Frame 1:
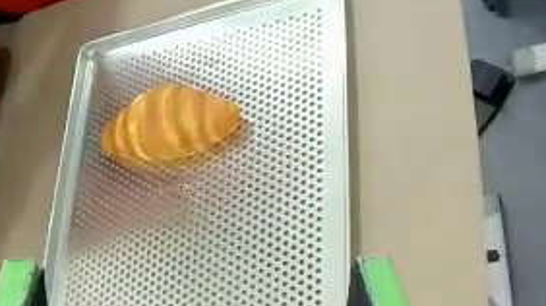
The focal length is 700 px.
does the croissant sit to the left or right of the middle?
left
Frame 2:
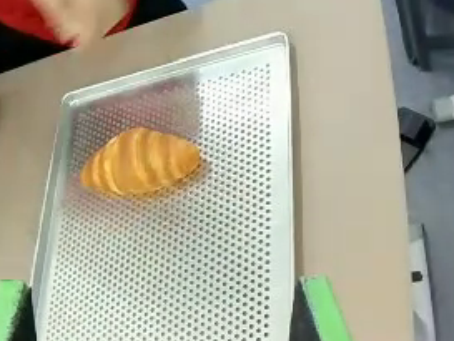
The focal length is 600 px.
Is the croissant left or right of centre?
left
